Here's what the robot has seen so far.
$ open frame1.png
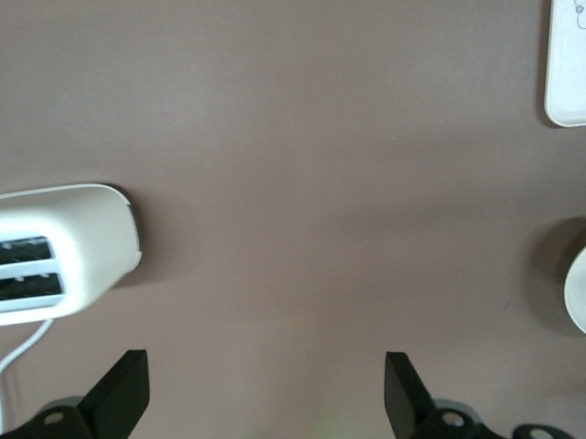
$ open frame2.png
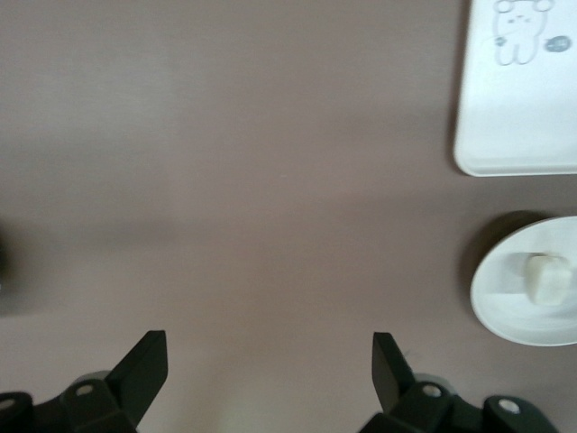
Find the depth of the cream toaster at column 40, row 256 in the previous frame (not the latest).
roughly 450 mm
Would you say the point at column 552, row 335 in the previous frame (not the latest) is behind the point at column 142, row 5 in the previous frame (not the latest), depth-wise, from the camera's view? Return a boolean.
true
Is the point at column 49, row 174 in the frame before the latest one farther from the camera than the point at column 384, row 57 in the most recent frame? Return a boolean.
true
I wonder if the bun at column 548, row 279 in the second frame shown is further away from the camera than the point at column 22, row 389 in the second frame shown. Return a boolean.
false
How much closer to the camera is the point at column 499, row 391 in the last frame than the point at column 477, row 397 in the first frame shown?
124 mm
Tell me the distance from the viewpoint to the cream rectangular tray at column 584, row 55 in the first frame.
roughly 522 mm
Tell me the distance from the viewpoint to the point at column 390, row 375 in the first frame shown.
roughly 139 mm
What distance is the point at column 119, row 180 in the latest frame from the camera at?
roughly 414 mm
